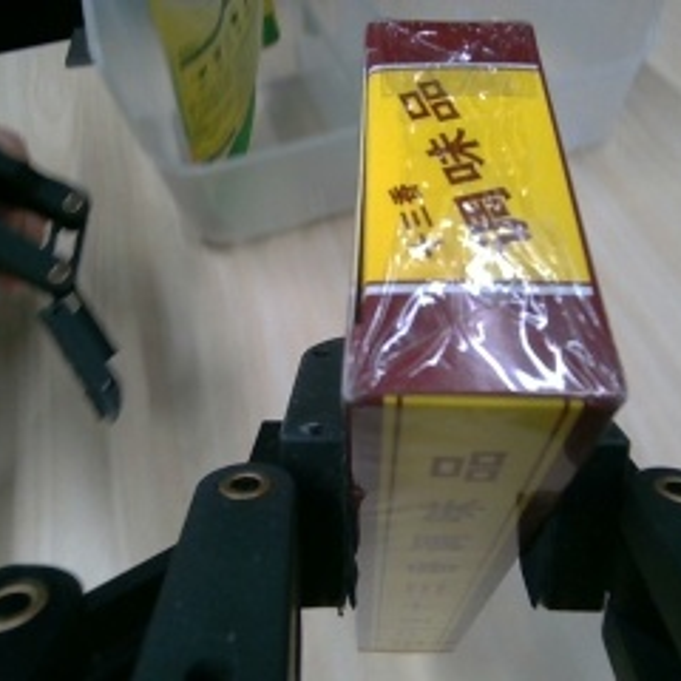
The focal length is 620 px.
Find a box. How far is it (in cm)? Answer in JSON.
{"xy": [483, 381], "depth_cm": 5.2}
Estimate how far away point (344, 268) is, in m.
0.27
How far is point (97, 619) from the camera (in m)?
0.06
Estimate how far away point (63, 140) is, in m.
0.34
